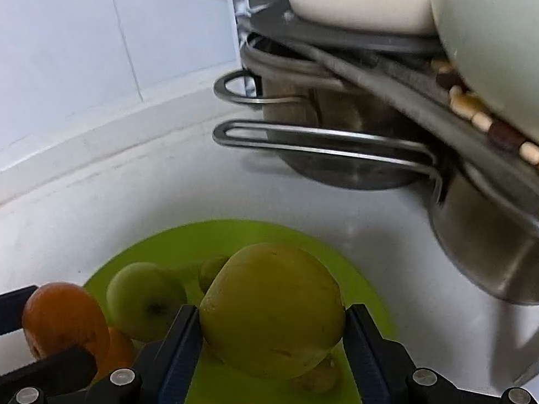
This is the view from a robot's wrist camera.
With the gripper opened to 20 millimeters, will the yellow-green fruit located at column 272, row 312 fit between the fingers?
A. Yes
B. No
B.
